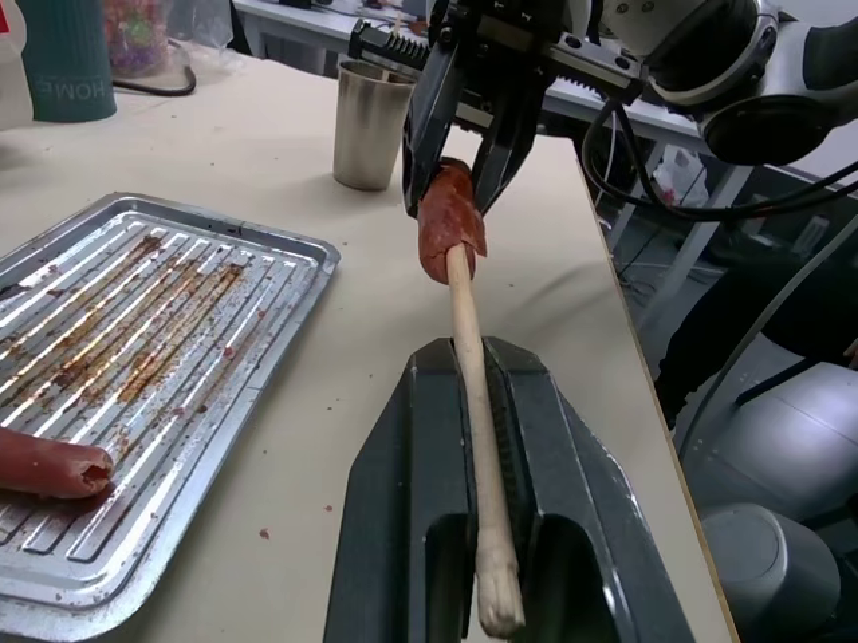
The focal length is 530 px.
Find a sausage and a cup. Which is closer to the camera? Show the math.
Sausage: at (46, 468), depth ≈ 15.7 cm
Cup: at (373, 94), depth ≈ 37.5 cm
Depths: 15.7 < 37.5
Answer: sausage
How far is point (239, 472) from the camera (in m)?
0.186
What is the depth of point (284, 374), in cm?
23.2
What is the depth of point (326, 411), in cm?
21.9
